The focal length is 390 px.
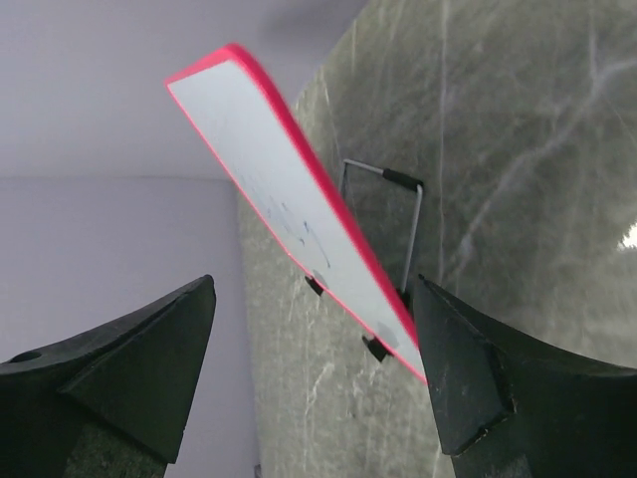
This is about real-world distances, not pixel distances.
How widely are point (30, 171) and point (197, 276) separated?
0.404m

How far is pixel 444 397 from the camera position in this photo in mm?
117

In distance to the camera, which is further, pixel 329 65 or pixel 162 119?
pixel 162 119

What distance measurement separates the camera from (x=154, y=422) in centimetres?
10.2

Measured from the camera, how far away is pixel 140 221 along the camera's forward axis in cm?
91.8

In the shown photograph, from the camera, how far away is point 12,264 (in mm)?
805

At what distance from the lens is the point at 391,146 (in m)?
0.382

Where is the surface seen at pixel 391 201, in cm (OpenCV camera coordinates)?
(6.4, -3.5, 38.6)

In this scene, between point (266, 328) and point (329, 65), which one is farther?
point (266, 328)

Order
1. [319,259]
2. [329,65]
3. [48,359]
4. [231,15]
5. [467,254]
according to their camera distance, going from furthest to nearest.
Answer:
[329,65]
[231,15]
[319,259]
[467,254]
[48,359]

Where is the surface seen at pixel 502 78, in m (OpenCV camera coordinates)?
(0.120, -0.109, 0.265)

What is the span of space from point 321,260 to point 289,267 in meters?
0.327

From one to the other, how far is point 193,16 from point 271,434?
755 millimetres

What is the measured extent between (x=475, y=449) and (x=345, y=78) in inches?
17.04

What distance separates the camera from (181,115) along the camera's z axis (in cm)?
62.4

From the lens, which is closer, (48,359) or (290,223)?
(48,359)

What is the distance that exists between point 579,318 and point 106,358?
24.1 cm

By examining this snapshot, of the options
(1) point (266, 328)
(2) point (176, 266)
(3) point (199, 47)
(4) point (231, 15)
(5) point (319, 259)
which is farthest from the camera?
(2) point (176, 266)

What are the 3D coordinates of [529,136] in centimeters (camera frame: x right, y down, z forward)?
(13.0, -6.4, 24.9)

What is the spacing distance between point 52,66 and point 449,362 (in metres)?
0.560

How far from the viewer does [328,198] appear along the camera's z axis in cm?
19.4

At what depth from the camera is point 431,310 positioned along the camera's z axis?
0.132 meters

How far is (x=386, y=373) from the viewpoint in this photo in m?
0.406
